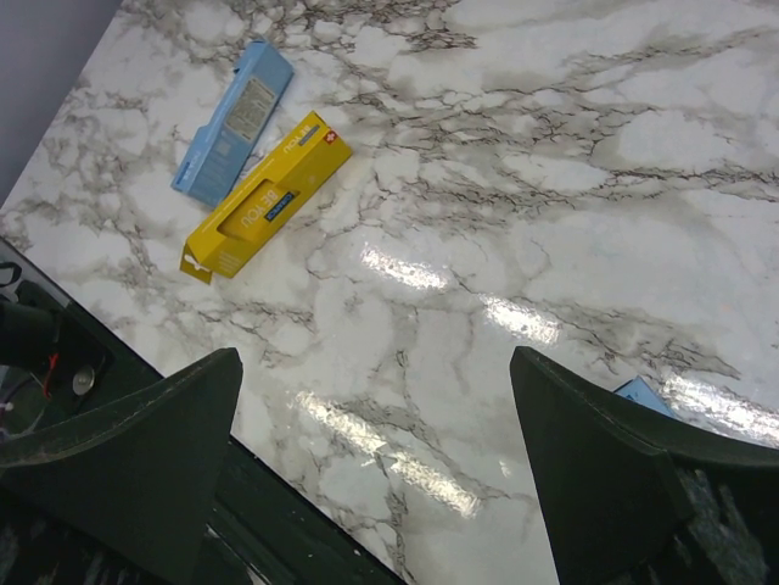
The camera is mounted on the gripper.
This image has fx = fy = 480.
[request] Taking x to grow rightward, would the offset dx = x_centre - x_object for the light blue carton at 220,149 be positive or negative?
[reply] Positive
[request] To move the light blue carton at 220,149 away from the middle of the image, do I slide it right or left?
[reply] Left
